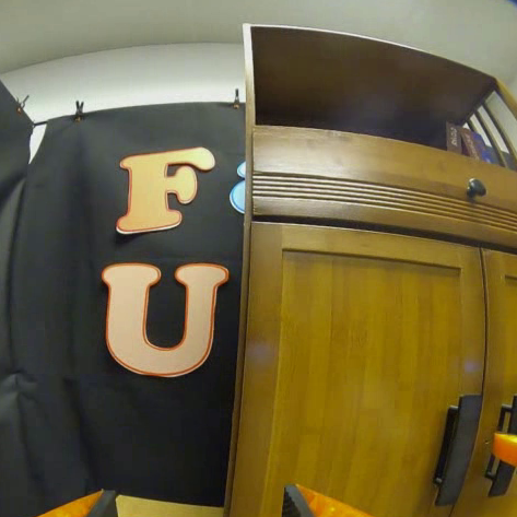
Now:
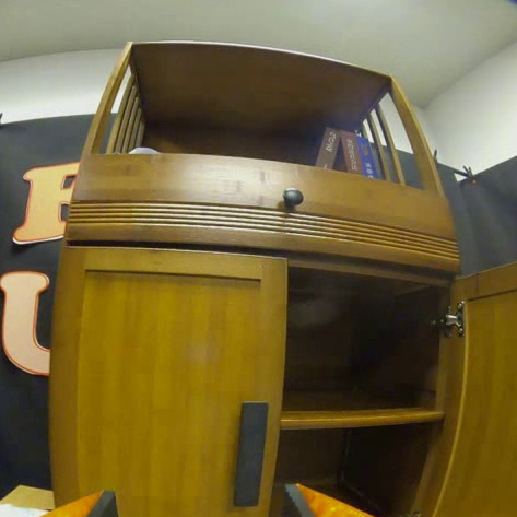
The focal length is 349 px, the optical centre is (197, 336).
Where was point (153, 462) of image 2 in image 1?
[351, 469]
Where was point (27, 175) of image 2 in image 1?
[125, 163]
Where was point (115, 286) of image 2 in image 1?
[317, 269]
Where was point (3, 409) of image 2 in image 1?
[104, 412]
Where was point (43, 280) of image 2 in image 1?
[154, 273]
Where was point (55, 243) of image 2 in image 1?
[167, 232]
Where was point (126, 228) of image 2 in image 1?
[324, 205]
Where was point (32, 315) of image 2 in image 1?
[141, 310]
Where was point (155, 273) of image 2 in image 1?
[362, 256]
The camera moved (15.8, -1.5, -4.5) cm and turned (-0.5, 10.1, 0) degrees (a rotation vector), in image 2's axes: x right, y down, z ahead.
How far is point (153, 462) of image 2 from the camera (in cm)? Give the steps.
Same point in image 1: (351, 469)
Lens distortion: too large to triangulate
Depth: about 39.3 cm
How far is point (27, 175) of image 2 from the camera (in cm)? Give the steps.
Same point in image 1: (125, 163)
Lens distortion: too large to triangulate
Depth: about 86.9 cm
